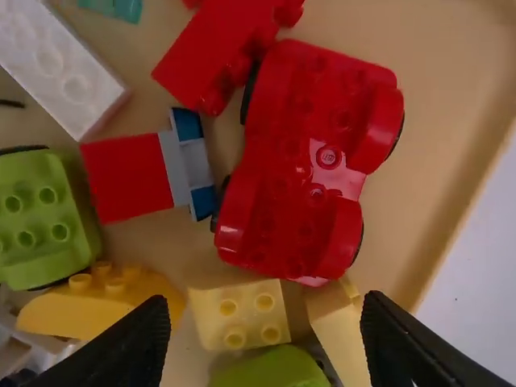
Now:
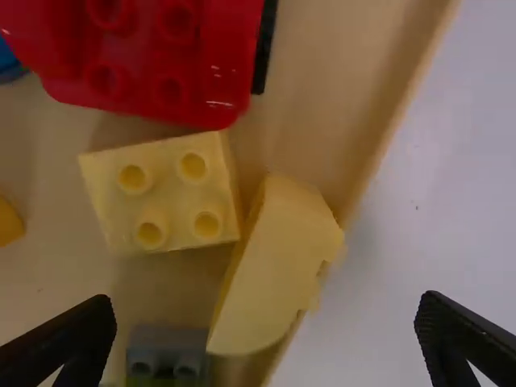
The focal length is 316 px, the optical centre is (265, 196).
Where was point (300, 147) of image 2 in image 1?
[375, 260]
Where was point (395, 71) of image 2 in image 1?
[437, 218]
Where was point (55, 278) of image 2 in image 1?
[196, 342]
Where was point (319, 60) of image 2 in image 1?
[391, 210]
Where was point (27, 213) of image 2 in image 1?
[186, 296]
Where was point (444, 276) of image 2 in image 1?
[472, 348]
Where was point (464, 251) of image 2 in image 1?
[486, 332]
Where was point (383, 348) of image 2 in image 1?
out of view
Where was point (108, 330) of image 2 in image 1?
on the gripper
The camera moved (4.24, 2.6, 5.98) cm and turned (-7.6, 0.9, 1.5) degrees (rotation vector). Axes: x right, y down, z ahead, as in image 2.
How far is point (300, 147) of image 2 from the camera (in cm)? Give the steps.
Match in image 1: (375, 260)
Lens distortion: small
With the camera's turn undone = (375, 260) rotated by (7.6, -0.9, -1.5) degrees = (369, 214)
Parallax in x = 369 - 300 = 69 px
Pixels from centre = 369 - 265 = 104 px
Depth = (focal length * move right - pixels from centre * move ahead) / parallax = (316 * 4.24 - 104 * 5.98) / 69 = (1339.84 - 621.92) / 69 = 717.92 / 69 = 10.4 cm
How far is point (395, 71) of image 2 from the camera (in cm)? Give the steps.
Match in image 1: (437, 218)
Lens distortion: small
With the camera's turn undone = (437, 218) rotated by (7.6, -0.9, -1.5) degrees = (431, 172)
Parallax in y = 172 - 71 = 101 px
Pixels from centre = 172 - 196 = -24 px
Depth = (focal length * move down - pixels from centre * move ahead) / parallax = (316 * 2.6 - (-24) * 5.98) / 101 = (821.6 - (-143.52)) / 101 = 965.12 / 101 = 9.6 cm
